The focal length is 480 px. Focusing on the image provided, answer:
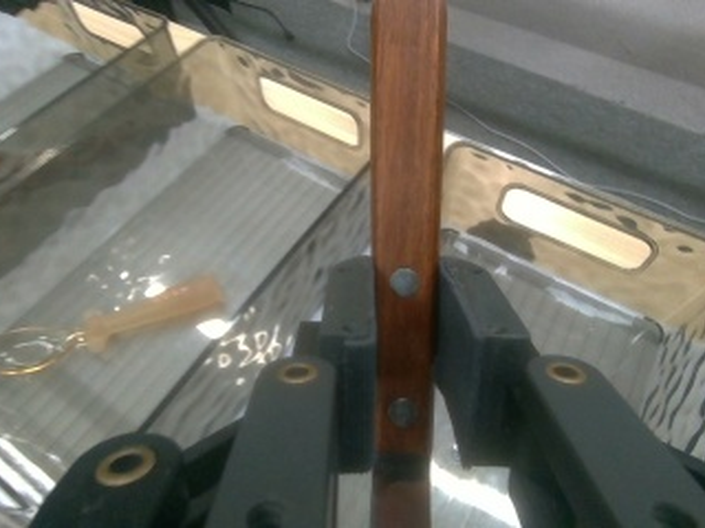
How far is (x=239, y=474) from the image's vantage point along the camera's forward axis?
50 millimetres

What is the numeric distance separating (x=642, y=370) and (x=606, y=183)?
1.25 metres

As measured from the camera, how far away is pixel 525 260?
0.30 m

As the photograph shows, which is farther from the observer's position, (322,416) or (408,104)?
(408,104)

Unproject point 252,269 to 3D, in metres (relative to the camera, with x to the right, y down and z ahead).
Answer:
(-0.064, 0.003, 0.308)

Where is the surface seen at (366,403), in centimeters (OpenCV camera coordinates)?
(0.2, 2.1, 7.3)

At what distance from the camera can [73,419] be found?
10.22 inches

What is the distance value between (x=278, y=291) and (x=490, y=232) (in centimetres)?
14.7

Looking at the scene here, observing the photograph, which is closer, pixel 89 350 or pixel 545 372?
pixel 545 372

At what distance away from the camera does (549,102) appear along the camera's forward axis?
149.0 centimetres

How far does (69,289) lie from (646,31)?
77.33 inches

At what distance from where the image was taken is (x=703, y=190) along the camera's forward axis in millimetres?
1293

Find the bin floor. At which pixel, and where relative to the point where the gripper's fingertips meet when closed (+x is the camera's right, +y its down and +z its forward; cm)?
[175, 359], offset (-11.3, 4.8, 16.4)

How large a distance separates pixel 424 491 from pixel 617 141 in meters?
1.58

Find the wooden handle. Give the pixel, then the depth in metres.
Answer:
[406,166], 0.084 metres

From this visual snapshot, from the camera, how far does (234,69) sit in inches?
13.03

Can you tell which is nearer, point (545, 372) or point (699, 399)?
point (545, 372)

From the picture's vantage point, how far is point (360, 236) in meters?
0.29

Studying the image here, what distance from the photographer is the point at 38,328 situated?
28.7cm
